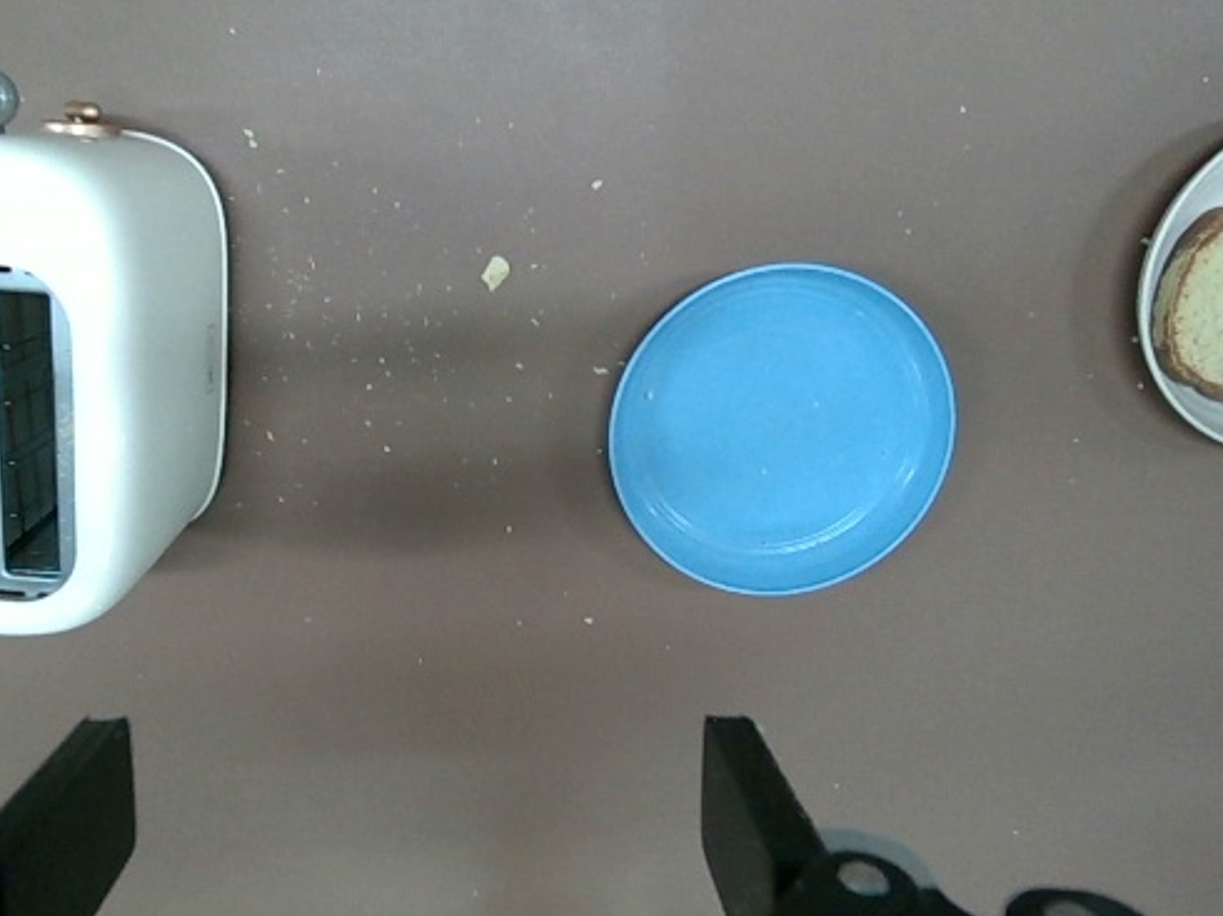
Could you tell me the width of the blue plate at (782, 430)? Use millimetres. 199
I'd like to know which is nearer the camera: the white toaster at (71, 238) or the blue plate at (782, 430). white toaster
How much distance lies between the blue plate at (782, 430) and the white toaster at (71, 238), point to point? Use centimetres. 39.6
